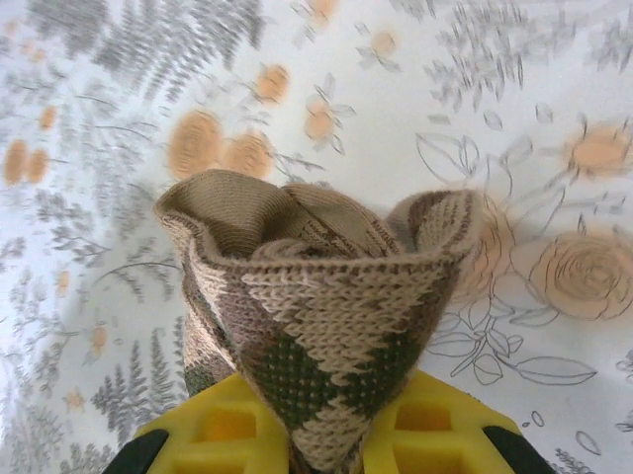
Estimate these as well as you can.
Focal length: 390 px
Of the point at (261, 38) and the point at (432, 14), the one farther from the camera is the point at (261, 38).
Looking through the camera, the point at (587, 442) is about 0.110 m away.
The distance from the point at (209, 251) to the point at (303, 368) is 0.025 m.
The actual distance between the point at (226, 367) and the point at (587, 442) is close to 0.106 m.
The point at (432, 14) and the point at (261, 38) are 0.087 m apart.
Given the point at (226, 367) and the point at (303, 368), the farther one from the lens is the point at (226, 367).
